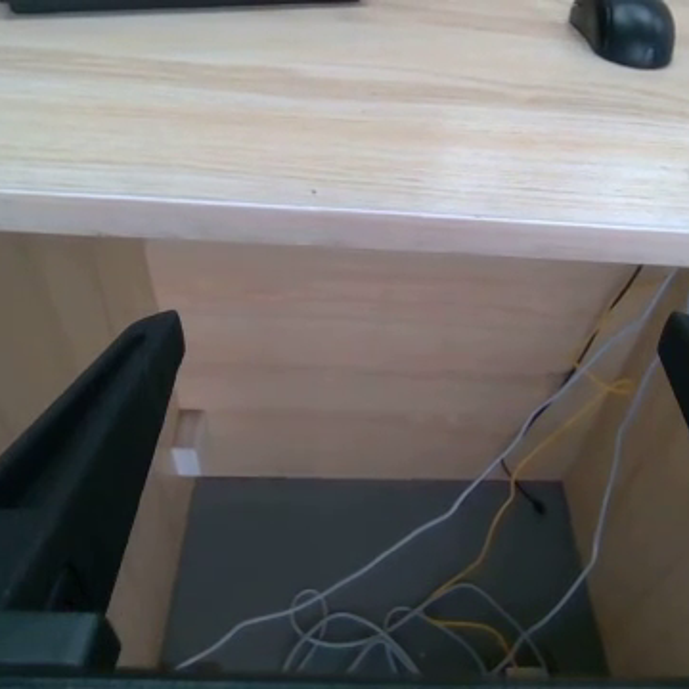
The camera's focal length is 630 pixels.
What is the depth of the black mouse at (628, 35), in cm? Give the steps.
Physical span ≈ 5.5 cm
Opposite edges: (580, 35), (674, 35)
Span in the image = 674 - 580 = 94 px
Distance = focal length × physical span / span in the image = 630 × 5.5 / 94 = 36.9 cm
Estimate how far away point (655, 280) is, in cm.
87.2
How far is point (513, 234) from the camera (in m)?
0.26
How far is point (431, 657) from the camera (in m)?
1.03
